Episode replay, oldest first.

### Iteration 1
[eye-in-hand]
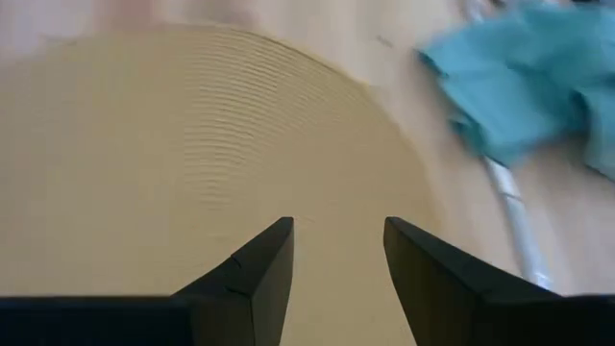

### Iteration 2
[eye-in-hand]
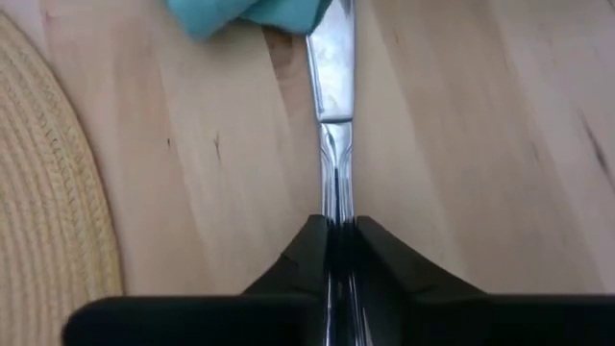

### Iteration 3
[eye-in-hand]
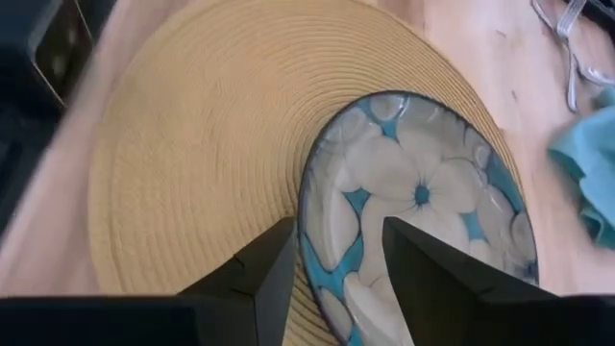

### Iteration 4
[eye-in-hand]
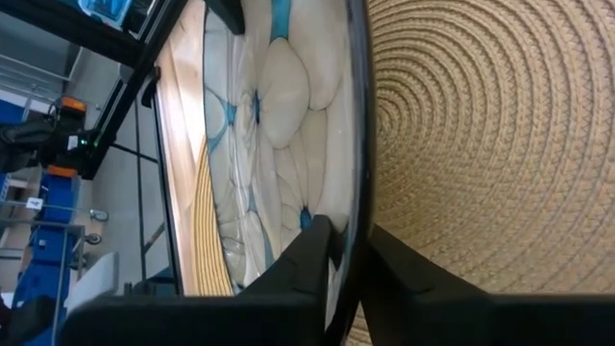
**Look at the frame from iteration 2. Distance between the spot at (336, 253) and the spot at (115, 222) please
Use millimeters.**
Looks like 68 mm.

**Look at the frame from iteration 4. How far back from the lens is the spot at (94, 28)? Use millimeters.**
Somewhere near 447 mm.

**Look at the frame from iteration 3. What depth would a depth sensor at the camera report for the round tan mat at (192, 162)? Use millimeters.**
About 186 mm.

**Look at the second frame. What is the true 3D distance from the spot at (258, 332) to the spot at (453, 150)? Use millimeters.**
~76 mm

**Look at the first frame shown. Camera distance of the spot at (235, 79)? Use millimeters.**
I'd estimate 262 mm.

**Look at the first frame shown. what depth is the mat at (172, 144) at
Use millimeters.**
220 mm, roughly.

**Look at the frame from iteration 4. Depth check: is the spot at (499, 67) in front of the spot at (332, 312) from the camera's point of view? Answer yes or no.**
No

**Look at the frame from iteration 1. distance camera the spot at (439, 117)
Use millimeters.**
305 mm or so.

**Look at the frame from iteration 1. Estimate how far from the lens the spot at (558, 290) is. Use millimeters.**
Estimated at 265 mm.

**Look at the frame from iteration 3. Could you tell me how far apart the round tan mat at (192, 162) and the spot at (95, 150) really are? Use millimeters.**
The distance is about 50 mm.

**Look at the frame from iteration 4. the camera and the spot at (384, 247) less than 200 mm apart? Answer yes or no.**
Yes

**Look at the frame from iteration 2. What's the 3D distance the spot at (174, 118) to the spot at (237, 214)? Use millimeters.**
About 35 mm.

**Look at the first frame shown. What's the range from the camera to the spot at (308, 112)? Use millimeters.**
It's about 268 mm away.

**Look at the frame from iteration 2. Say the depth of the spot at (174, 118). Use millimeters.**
Approximately 94 mm.

